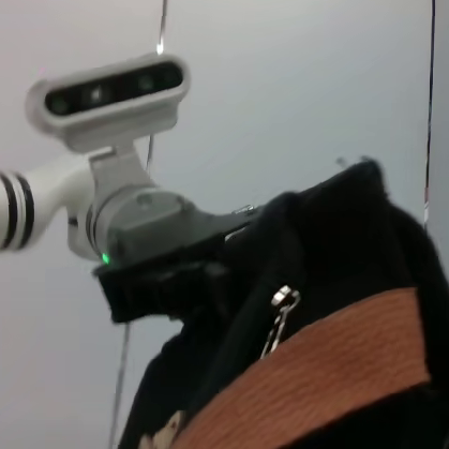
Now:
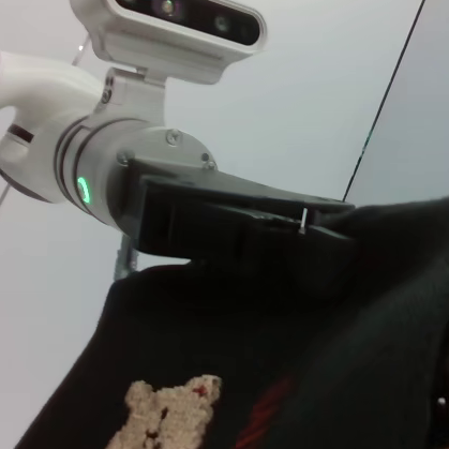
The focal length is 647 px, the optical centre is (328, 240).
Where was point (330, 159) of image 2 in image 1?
[402, 152]
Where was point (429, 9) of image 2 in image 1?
out of view
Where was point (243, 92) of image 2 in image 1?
[299, 125]
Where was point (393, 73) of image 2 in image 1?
[435, 46]
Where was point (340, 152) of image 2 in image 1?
[409, 142]
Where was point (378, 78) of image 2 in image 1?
[422, 58]
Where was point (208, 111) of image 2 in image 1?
[274, 156]
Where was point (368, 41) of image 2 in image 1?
[399, 28]
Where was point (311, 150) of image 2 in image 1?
[380, 151]
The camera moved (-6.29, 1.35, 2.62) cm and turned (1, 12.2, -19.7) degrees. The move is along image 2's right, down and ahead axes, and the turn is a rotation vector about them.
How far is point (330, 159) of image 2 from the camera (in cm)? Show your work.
Same point in image 1: (402, 152)
Lens distortion: small
With the camera's turn undone = (402, 152) rotated by (-1, -12.2, 19.7) degrees = (290, 170)
Disparity in x = 290 - 330 = -40 px
Pixels from centre = 290 - 328 = -38 px
Depth = (focal length * move right - pixels from centre * move ahead) / disparity = (647 * (-6.29) - (-38) * 2.62) / (-40) = (-4069.63 - (-99.56)) / (-40) = -3970.07 / (-40) = 99.3 cm
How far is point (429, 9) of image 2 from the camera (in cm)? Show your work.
Same point in image 1: out of view, so can't triangulate
Depth by eye ≈ 103.3 cm
